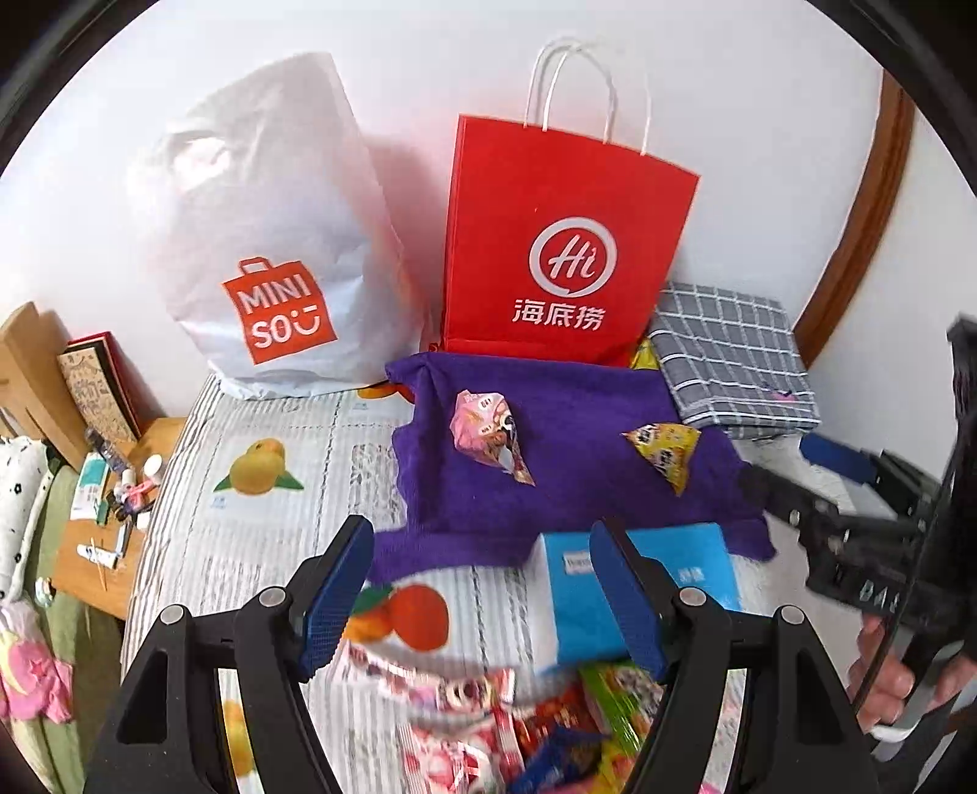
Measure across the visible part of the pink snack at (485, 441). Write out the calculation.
True size ≈ 4.9 cm
Endpoints: (459, 450), (515, 432)
Size in the image = √((515 − 459)² + (450 − 432)²) = 59 px
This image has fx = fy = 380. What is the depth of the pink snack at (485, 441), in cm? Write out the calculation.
Depth = focal length × true size ÷ size in the image = 380 × 4.9 ÷ 59 = 31.6 cm
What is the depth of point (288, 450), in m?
0.320
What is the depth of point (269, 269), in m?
0.250
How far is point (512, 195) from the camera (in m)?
0.269
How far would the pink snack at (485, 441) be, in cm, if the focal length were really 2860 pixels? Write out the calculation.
Depth = focal length × true size ÷ size in the image = 2860 × 4.9 ÷ 59 = 237.5 cm
